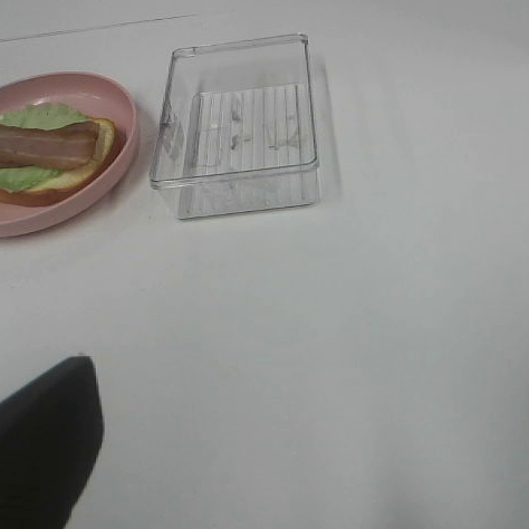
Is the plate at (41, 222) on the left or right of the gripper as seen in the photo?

Left!

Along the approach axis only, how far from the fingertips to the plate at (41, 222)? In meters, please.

0.332 meters along the approach axis.

